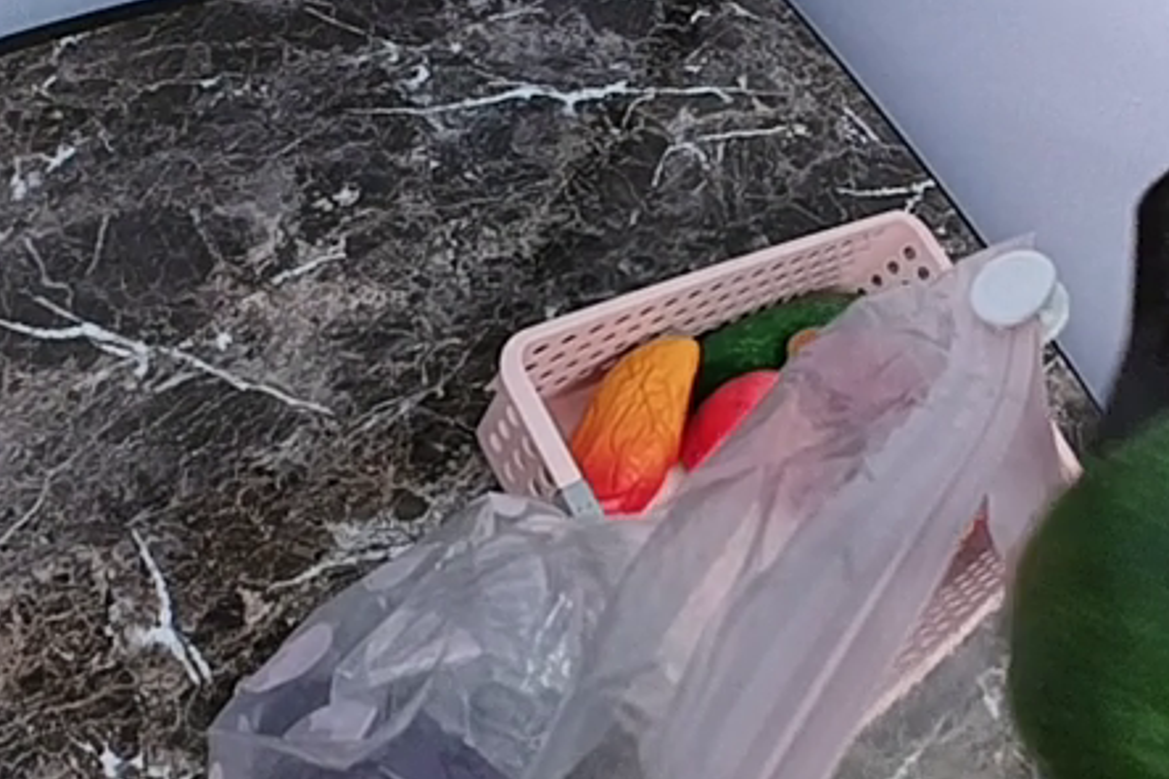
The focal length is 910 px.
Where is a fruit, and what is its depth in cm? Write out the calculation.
Location: (626, 444)
Endpoints: (593, 396), (680, 442)
Apparent size = sqrt((680 - 593)**2 + (442 - 396)**2) = 98 px
Physical size ~ 4.5 cm
Depth = focal length * physical size / apparent size = 910 * 4.5 / 98 = 41.8 cm
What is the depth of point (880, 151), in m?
0.694
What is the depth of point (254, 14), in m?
0.478
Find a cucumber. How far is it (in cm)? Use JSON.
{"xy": [742, 347], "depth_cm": 47.9}
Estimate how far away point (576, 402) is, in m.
0.438
